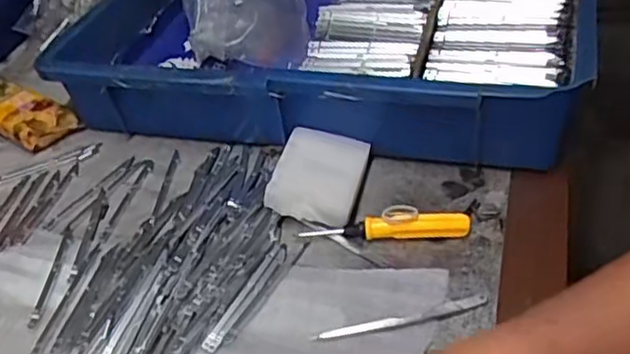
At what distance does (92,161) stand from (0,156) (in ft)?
0.29

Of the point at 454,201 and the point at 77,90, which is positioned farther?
the point at 77,90

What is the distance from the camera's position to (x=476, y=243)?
1.446ft

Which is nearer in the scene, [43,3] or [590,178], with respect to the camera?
[43,3]

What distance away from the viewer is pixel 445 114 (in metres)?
0.46

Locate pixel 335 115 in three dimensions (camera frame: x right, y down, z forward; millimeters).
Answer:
(15, -44, 487)

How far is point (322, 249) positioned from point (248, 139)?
0.13 meters

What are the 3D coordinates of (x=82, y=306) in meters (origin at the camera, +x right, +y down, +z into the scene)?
(-0.151, 0.084, 0.431)

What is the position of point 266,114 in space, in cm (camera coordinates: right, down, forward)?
(-3.7, -4.7, 50.6)

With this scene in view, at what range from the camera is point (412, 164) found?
0.50 m

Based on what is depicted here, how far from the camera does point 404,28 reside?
1.828ft

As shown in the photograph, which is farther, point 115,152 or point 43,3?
point 43,3

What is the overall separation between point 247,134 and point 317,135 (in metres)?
0.06

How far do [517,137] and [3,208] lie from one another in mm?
388

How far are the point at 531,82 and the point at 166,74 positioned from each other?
10.32 inches

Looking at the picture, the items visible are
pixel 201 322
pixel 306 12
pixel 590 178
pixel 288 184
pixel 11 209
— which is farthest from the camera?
pixel 590 178

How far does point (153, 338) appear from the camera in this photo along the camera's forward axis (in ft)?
1.31

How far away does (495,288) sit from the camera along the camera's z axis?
41.0 centimetres

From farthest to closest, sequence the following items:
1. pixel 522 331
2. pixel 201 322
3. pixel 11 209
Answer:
pixel 11 209, pixel 201 322, pixel 522 331

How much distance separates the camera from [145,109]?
534mm

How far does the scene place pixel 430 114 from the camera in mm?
456

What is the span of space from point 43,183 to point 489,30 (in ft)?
1.21

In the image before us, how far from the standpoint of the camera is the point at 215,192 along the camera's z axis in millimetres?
497
